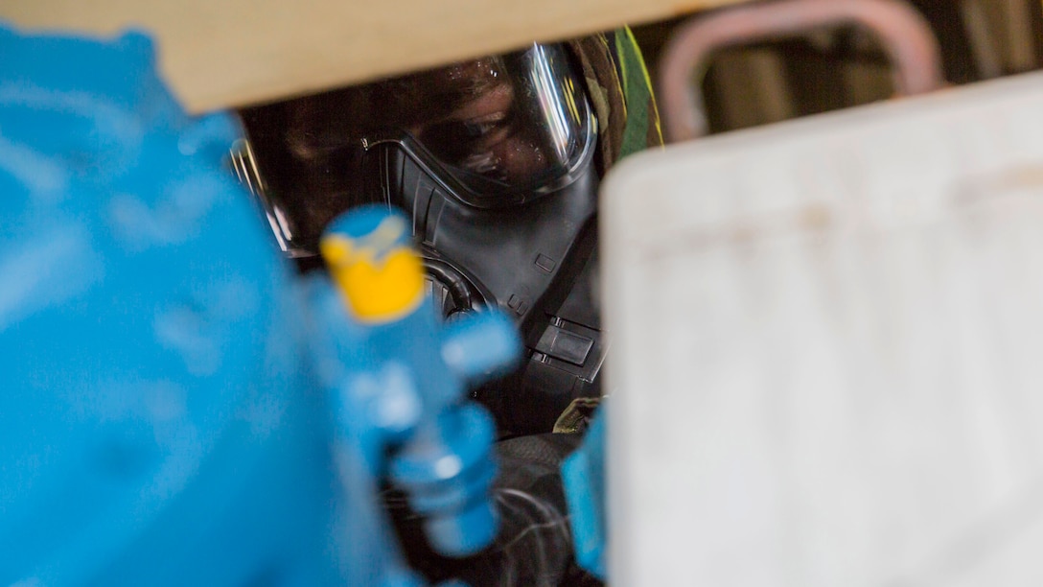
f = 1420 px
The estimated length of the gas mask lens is 16.1 cm.
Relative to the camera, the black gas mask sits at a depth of 65.5 cm.
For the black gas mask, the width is 17.4 cm.
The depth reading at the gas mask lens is 64.7 cm.
